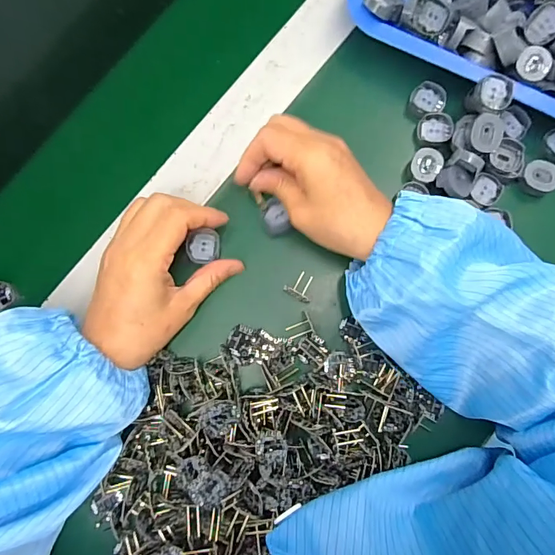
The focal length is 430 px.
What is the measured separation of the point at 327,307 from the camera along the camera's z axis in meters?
0.350

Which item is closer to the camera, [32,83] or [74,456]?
[74,456]

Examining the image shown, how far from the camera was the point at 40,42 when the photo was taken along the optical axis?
69.4 cm

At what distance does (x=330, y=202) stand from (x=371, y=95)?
0.474 ft

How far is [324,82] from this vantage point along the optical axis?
14.61 inches

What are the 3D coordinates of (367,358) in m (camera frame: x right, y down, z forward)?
(0.074, 0.066, 0.338)

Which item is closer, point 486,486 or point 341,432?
point 486,486

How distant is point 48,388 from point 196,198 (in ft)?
0.582

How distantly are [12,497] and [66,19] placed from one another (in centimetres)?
72.0

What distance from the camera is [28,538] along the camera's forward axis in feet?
0.909

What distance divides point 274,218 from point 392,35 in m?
0.174

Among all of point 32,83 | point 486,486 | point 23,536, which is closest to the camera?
point 486,486

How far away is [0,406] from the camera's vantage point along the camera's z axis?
0.832 ft

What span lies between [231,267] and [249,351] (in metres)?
0.068

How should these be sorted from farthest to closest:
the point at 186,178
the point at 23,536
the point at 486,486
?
the point at 186,178 → the point at 23,536 → the point at 486,486

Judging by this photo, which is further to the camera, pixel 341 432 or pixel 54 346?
pixel 341 432

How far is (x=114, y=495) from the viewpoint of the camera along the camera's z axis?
334 millimetres

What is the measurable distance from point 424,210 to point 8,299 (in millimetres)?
331

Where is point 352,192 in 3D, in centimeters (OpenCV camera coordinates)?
(5.1, -5.6, 28.3)

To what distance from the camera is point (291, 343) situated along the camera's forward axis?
0.342 metres

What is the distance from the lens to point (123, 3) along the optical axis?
2.530ft

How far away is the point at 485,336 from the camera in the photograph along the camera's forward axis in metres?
0.290

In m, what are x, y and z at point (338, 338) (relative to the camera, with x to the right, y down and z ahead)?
(0.051, 0.049, 0.341)
